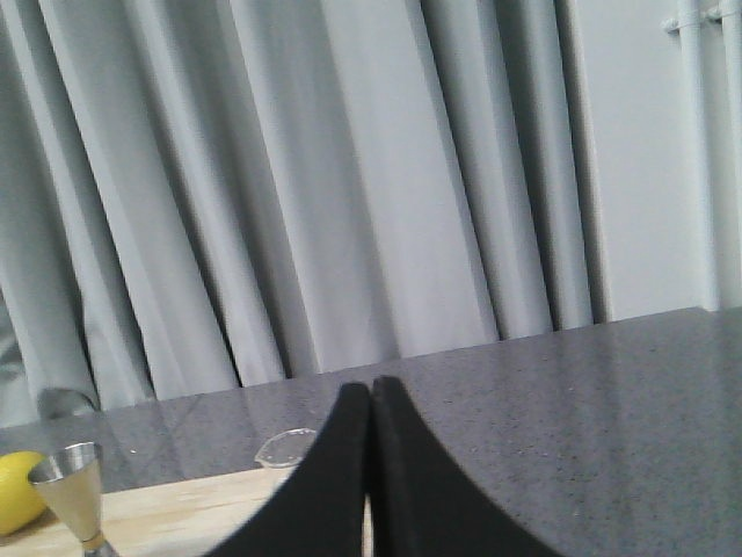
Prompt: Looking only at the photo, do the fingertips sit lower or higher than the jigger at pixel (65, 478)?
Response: higher

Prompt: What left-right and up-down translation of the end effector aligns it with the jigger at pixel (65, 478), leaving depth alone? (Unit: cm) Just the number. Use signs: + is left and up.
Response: (+19.8, -18.8)

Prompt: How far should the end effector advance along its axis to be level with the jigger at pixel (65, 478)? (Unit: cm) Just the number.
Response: 20.3

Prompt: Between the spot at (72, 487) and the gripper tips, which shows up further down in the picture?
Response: the spot at (72, 487)

